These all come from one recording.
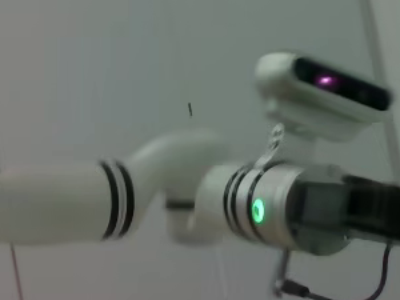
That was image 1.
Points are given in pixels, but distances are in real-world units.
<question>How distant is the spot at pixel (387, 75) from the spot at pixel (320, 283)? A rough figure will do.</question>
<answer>Around 0.4 meters</answer>
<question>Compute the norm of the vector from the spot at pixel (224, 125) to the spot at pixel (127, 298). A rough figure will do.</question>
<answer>Around 0.4 meters</answer>
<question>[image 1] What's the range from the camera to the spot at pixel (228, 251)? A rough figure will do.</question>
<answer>Around 1.5 meters</answer>
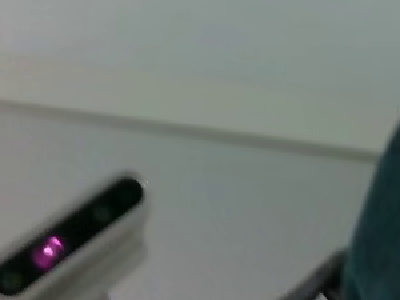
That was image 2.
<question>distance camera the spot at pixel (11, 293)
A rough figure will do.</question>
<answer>Around 0.3 meters</answer>
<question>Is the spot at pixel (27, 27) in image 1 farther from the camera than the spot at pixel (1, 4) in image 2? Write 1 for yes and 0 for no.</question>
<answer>1</answer>
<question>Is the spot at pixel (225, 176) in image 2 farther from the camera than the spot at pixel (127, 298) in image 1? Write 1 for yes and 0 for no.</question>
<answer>0</answer>
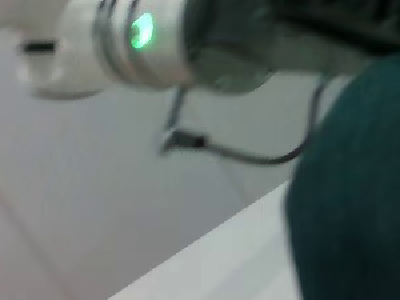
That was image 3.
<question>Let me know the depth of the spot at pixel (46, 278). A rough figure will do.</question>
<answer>Around 1.5 meters</answer>
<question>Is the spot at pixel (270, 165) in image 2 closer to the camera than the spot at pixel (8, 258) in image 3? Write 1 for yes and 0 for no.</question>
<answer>1</answer>
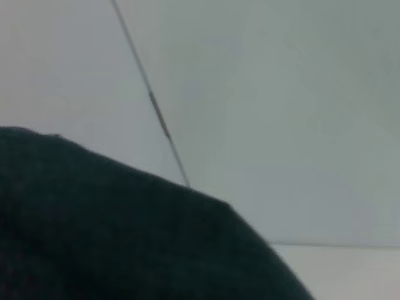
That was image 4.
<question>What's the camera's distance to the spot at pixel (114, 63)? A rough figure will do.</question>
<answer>Around 0.7 meters</answer>
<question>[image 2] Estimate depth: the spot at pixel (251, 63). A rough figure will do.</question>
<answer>Around 0.9 meters</answer>
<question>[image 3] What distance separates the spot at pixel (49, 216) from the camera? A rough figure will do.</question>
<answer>Around 1.5 meters</answer>
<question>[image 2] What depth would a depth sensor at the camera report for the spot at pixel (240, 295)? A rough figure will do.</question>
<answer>Around 1.3 meters</answer>
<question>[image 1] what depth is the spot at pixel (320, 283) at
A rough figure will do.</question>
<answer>Around 1.5 meters</answer>
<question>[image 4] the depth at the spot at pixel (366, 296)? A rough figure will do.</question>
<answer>Around 0.5 meters</answer>
